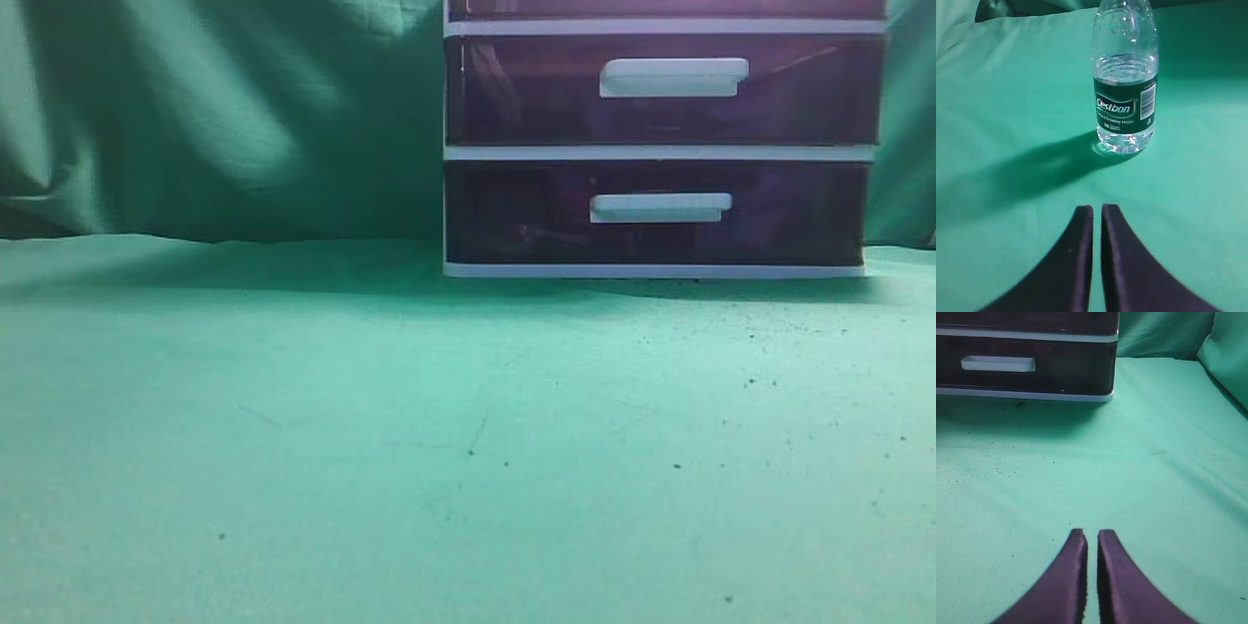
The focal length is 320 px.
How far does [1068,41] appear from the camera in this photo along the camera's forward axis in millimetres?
561

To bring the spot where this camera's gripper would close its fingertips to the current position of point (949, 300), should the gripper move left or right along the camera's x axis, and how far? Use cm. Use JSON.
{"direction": "left", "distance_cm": 10.5}

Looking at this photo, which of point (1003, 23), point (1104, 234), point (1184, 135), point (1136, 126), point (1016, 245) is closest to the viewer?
point (1104, 234)

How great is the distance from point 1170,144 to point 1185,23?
1.123 ft

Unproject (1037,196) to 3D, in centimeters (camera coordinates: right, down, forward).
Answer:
(-5.1, 3.8, 30.1)

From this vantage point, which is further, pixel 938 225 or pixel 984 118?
pixel 984 118

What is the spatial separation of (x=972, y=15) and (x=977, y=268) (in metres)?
0.57

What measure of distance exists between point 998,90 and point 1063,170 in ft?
0.66

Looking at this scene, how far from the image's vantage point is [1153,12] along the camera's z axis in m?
0.63

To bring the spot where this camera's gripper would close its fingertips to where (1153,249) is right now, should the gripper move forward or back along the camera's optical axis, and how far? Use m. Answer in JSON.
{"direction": "forward", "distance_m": 0.127}

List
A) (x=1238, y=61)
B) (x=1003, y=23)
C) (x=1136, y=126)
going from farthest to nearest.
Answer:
1. (x=1003, y=23)
2. (x=1238, y=61)
3. (x=1136, y=126)

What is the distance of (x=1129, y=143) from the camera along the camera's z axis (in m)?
0.31

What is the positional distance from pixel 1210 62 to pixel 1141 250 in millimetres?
434

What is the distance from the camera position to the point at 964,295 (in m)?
0.24

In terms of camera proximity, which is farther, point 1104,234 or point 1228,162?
point 1228,162

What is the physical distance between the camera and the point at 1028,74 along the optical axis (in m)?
0.48

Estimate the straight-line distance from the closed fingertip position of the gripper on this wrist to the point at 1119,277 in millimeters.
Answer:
47

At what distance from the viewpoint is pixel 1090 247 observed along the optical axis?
9.2 cm

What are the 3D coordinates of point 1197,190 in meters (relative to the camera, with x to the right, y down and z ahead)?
(0.094, 0.030, 0.287)

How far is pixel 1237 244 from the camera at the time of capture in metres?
0.24

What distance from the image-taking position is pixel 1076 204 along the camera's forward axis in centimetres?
28.9

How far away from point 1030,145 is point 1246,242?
0.23 metres

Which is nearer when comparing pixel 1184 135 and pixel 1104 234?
pixel 1104 234

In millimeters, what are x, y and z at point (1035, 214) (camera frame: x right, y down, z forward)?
(-50, 52, 285)

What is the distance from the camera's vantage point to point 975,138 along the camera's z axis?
0.38 metres

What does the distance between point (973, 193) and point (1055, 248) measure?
9.75 inches

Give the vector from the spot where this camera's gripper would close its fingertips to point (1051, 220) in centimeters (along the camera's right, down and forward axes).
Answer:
(-3.7, 2.8, 15.7)
